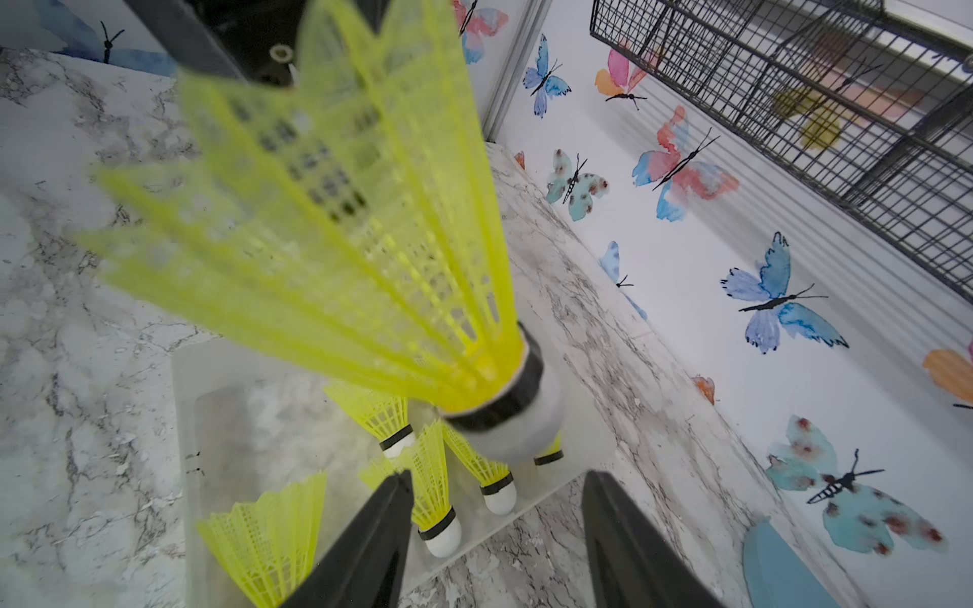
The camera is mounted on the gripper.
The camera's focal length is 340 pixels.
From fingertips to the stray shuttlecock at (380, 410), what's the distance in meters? 0.168
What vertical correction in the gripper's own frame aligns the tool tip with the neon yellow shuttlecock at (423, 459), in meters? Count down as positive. 0.099
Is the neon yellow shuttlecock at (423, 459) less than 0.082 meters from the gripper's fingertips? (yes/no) no
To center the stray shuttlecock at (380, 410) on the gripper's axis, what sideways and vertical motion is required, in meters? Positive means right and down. [-0.079, 0.085]
